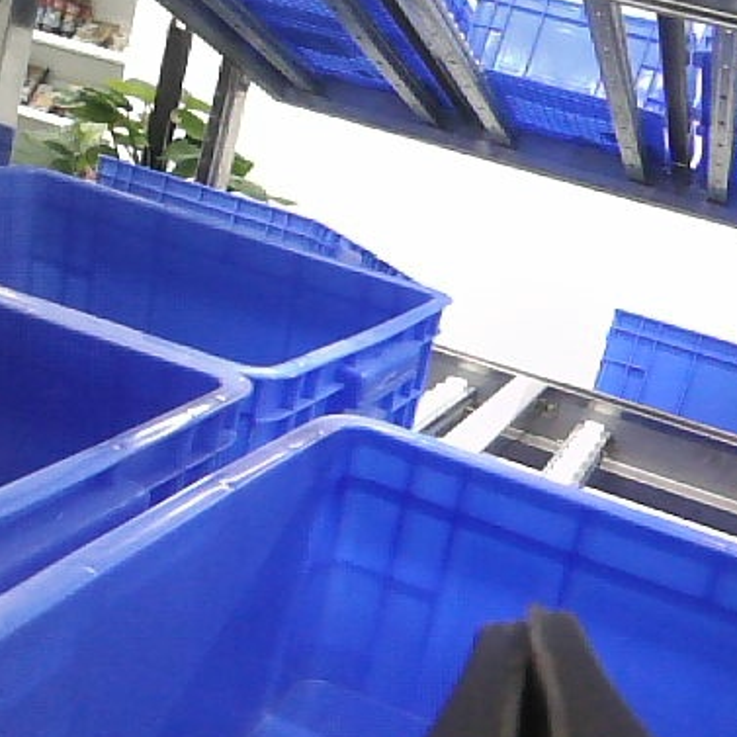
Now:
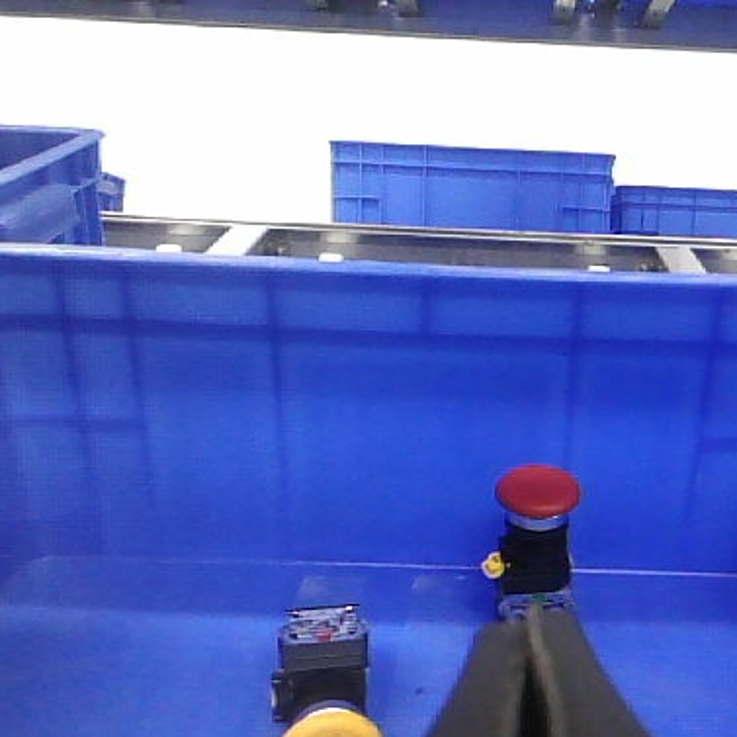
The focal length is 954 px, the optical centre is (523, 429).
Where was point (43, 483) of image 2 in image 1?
[337, 618]
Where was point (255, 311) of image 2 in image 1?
[562, 536]
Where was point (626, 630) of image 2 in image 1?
out of view
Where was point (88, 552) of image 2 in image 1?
[351, 685]
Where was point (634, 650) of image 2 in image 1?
out of view
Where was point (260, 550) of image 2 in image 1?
hidden
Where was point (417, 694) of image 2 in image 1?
out of view
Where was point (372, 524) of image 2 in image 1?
out of view
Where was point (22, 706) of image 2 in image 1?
out of view
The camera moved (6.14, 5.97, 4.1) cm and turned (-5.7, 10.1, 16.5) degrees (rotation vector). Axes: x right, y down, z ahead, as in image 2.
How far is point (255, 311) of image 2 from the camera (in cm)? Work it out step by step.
Same point in image 1: (562, 536)
Lens distortion: small
Corrected for the turn = (562, 536) rotated by (5.7, -10.1, -16.5) degrees = (411, 451)
Parallax in x = 411 − 255 = 156 px
Pixels from centre = 411 − 523 = -112 px
Depth = (focal length × move right − pixels from centre × move ahead) ÷ parallax = (954 × 6.14 − (-112) × 4.1) ÷ 156 = (5857.56 − (-459.2)) ÷ 156 = 6316.76 ÷ 156 = 40.5 cm
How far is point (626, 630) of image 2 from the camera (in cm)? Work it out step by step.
Same point in image 1: out of view, so can't triangulate
Depth ≈ 43.2 cm
